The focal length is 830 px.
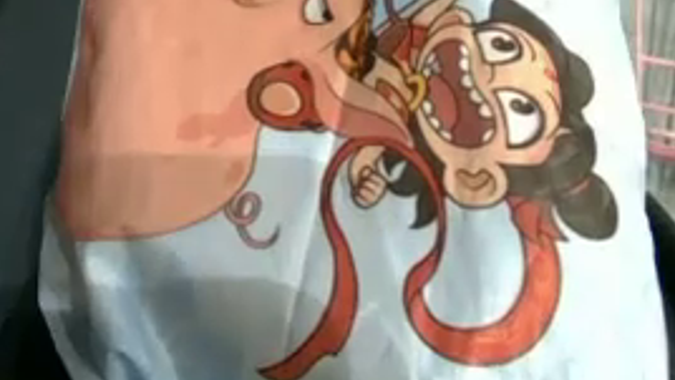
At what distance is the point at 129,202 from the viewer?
0.286 ft

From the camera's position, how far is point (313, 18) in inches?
3.72

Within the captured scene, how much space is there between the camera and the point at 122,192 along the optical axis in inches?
3.44

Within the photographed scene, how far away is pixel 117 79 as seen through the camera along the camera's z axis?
0.302 feet

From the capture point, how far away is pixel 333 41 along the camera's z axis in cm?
9.3

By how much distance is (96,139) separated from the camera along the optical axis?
0.090 metres

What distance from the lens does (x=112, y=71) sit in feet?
0.304
